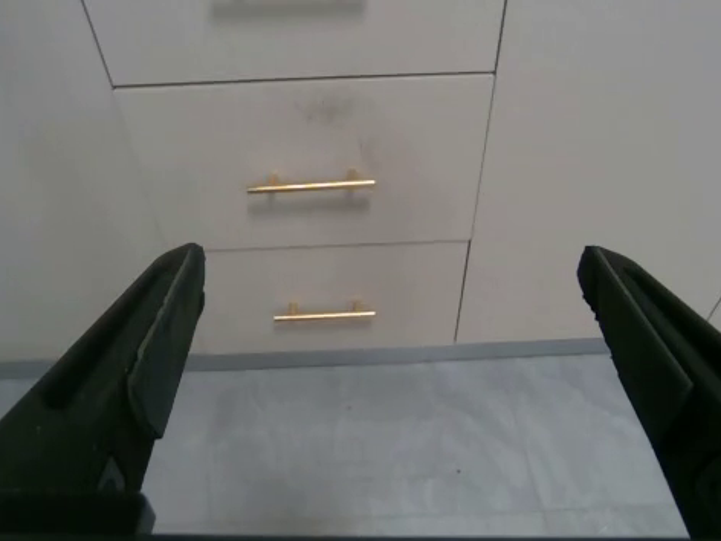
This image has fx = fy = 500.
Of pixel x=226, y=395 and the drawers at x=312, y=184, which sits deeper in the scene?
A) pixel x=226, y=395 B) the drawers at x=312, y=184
A

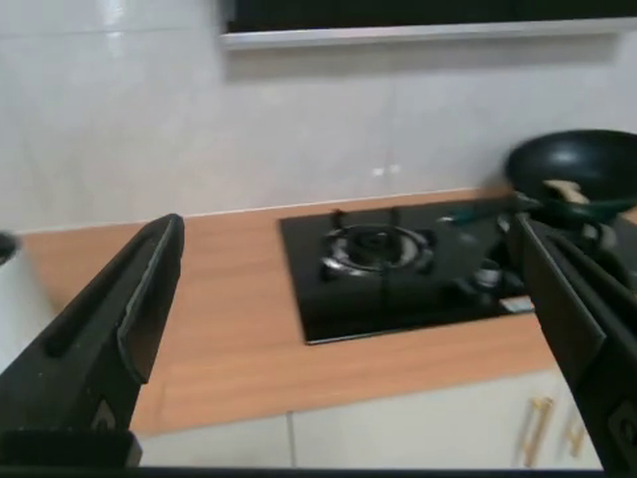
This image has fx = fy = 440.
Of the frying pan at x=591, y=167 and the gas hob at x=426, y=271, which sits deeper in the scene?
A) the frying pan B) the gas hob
A

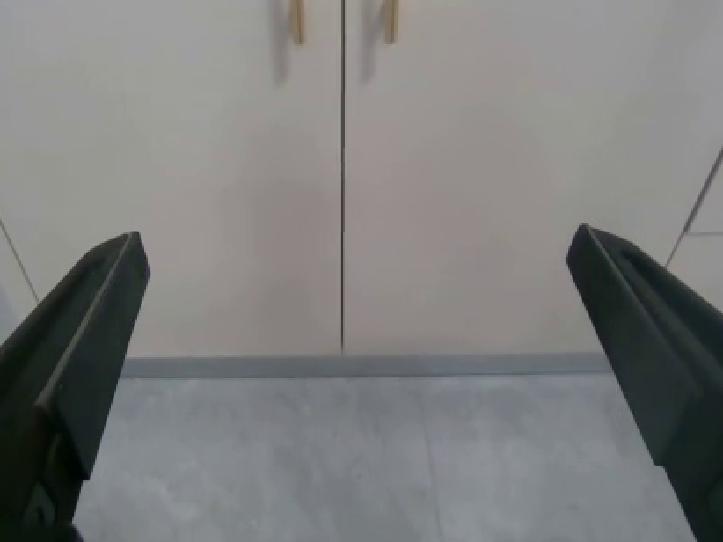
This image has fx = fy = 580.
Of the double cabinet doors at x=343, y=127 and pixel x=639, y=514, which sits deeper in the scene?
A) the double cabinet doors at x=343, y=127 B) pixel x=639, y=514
B

